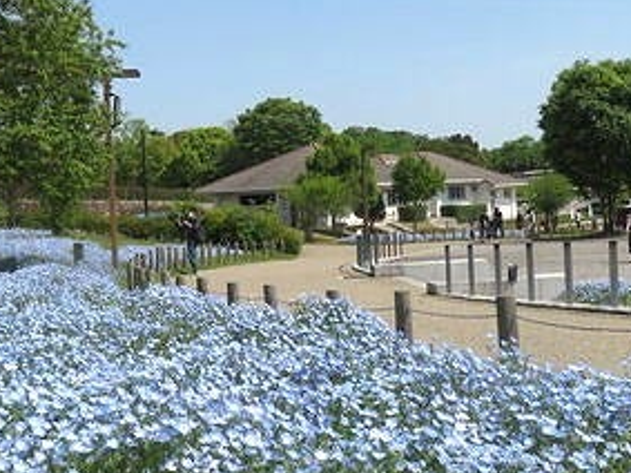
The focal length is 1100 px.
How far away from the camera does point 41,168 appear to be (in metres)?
24.3

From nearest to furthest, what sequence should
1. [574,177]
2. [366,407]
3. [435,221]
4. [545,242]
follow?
[366,407], [545,242], [574,177], [435,221]

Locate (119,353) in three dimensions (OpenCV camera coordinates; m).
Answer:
(-1.40, 0.84, 7.90)

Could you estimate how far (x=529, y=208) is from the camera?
2466 inches

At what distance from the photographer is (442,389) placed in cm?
611

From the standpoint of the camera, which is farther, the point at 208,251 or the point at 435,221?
the point at 435,221

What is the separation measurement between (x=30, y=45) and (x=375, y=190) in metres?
41.6

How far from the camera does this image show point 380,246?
137 ft

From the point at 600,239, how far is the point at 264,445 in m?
41.9

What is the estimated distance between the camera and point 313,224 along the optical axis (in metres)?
61.3

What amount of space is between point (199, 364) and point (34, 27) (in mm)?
18068

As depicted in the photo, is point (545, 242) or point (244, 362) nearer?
point (244, 362)

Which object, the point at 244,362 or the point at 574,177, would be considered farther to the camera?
the point at 574,177

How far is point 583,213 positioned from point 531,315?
191ft

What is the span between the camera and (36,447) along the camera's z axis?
4553 millimetres

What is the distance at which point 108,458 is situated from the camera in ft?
15.2

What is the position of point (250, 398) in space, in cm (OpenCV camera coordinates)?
(-33, 82, 558)

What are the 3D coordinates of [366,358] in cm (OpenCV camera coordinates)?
(33, 79, 714)

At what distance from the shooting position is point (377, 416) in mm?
5363

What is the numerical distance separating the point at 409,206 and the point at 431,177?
8.45 feet

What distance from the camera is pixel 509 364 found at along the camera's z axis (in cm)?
685

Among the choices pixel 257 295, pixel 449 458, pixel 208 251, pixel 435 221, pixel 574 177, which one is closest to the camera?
pixel 449 458

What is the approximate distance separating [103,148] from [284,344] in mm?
22201
